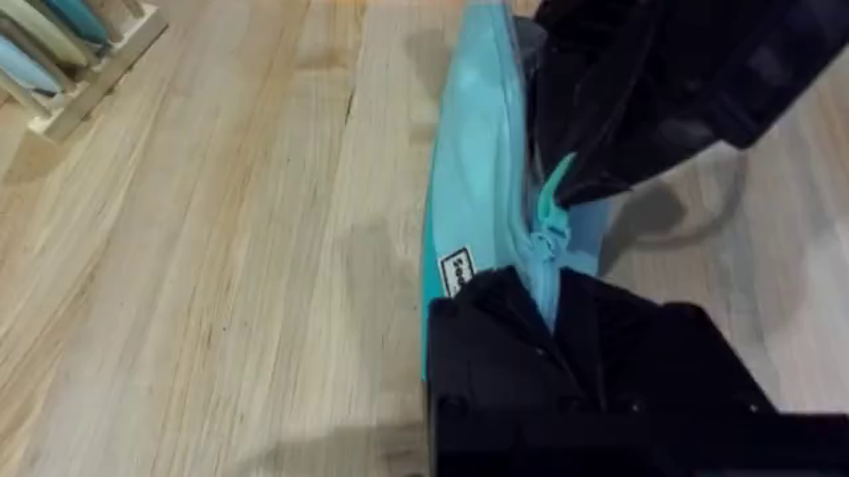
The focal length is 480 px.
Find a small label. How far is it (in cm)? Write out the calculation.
Location: (455, 265)
Endpoints: (442, 280), (473, 264)
Size in the image = √((473 − 442)² + (280 − 264)²) = 35 px
Physical size ≈ 1.6 cm
Depth = focal length × physical size ÷ size in the image = 480 × 1.6 ÷ 35 = 21.9 cm
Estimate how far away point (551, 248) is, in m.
0.184
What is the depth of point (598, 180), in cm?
16.9
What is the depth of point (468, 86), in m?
0.222
